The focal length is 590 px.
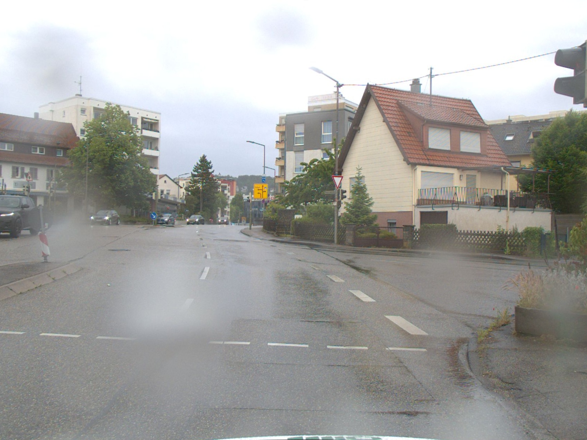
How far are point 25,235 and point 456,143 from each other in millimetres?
26578

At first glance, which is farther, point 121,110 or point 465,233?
point 121,110

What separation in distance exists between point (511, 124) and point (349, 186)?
27924 millimetres

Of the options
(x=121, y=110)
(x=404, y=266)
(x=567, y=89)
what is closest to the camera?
(x=567, y=89)

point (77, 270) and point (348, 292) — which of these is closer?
point (348, 292)

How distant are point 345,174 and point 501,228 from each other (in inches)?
436

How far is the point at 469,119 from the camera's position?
36243 millimetres

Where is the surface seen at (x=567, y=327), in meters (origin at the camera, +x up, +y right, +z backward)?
(-1.19, 3.18, -6.82)

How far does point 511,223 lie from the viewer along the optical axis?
31688 mm

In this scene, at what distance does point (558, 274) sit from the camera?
25.3 feet

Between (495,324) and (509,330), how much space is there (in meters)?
0.20

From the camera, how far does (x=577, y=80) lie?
5.58m

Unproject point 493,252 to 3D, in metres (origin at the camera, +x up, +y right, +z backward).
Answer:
(-1.35, 8.82, -25.97)

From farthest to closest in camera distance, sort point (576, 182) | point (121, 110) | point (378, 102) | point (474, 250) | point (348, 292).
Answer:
1. point (121, 110)
2. point (576, 182)
3. point (378, 102)
4. point (474, 250)
5. point (348, 292)

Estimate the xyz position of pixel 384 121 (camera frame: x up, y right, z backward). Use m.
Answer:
(5.49, 5.28, -34.40)

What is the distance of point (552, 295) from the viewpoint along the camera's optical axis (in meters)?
7.43

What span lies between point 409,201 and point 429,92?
28.8ft

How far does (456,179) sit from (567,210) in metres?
12.3

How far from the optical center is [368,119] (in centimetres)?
3644

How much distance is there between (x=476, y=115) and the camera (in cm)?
3852

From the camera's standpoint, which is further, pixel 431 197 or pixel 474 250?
pixel 431 197

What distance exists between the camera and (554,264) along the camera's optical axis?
25.1 ft

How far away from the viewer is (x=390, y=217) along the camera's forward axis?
34.3 metres
